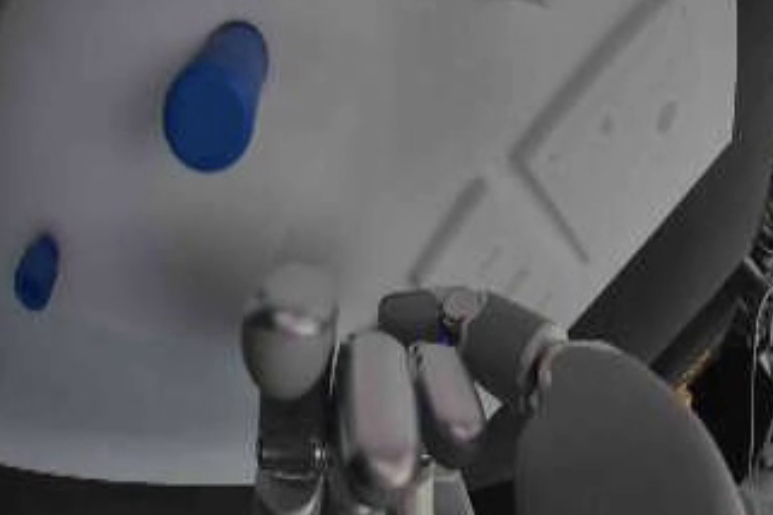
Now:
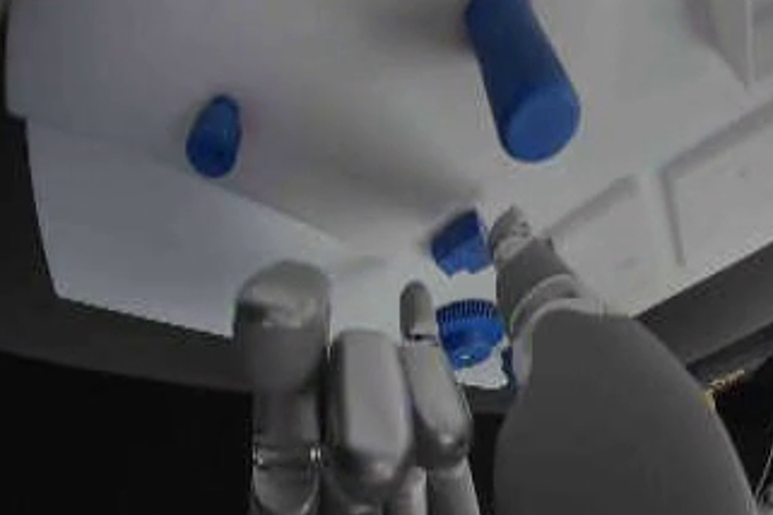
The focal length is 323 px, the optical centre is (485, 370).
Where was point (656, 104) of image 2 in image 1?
[469, 84]
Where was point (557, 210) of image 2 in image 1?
[414, 243]
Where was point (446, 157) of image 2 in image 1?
[262, 228]
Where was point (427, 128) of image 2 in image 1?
[230, 205]
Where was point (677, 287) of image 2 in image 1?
[595, 287]
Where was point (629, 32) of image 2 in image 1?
[400, 18]
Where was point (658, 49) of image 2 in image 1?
[442, 21]
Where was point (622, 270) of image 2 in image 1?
[518, 288]
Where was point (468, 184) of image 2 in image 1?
[298, 249]
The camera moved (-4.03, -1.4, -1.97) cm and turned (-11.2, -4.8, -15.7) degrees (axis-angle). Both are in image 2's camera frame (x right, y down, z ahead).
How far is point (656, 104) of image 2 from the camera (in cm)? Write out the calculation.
In image 1: (469, 84)
Lens distortion: too large to triangulate
Depth ≈ 10.1 cm
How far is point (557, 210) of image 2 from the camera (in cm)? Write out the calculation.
In image 1: (414, 243)
Lens distortion: too large to triangulate
Depth ≈ 14.8 cm
